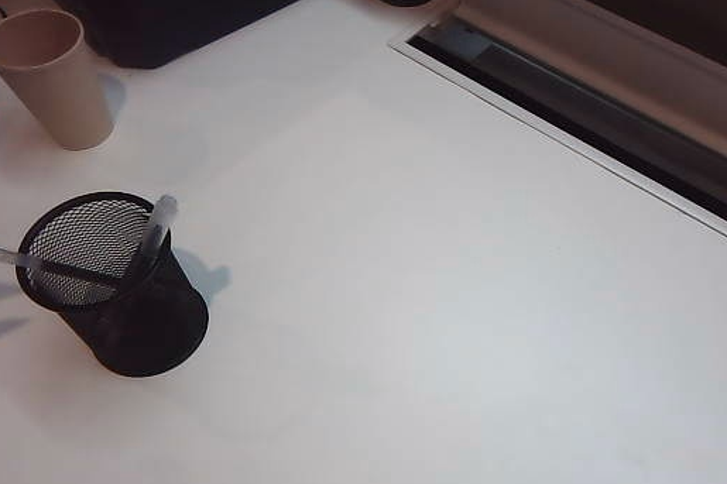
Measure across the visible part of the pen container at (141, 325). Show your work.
Physical size ≈ 12.6 cm
Edge pixels: (62, 205), (161, 371)
Size in pixels = √((161 − 62)² + (371 − 205)²) = 193 px
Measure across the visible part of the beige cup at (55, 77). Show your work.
Physical size ≈ 6.7 cm
Edge pixels: (25, 104), (87, 50)
Size in pixels = √((87 − 25)² + (104 − 50)²) = 82 px
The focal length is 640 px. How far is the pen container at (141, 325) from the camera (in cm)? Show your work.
Distance from the camera = focal length × physical size ÷ size in pixels = 640 × 12.6 ÷ 193 = 41.8 cm
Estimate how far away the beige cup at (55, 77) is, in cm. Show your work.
Distance from the camera = focal length × physical size ÷ size in pixels = 640 × 6.7 ÷ 82 = 52.3 cm
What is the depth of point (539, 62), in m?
0.637
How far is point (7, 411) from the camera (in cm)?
44.2
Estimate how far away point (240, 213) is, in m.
0.534
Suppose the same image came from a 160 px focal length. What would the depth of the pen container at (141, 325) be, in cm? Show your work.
Distance from the camera = focal length × physical size ÷ size in pixels = 160 × 12.6 ÷ 193 = 10.4 cm
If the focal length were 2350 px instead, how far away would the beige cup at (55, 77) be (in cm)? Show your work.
Distance from the camera = focal length × physical size ÷ size in pixels = 2350 × 6.7 ÷ 82 = 192.0 cm
